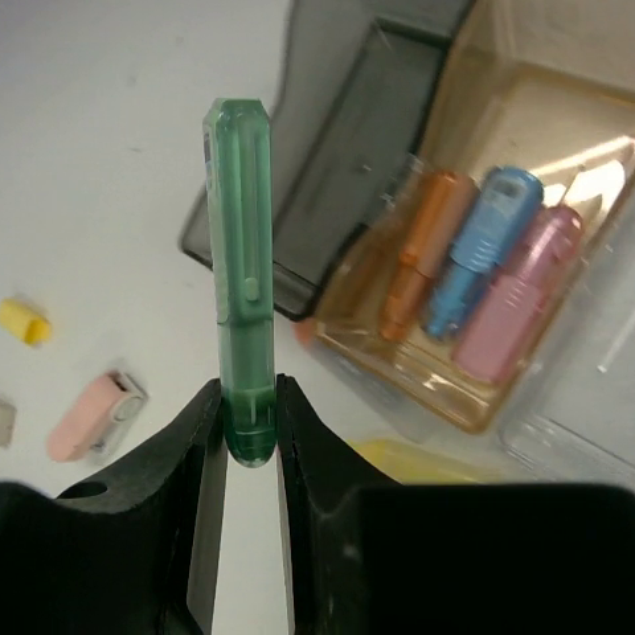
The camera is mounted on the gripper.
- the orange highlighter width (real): 19 millimeters
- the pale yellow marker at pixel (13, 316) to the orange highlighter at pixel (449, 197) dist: 319 millimeters
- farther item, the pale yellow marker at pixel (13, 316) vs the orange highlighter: the pale yellow marker
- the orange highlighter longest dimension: 81 millimeters
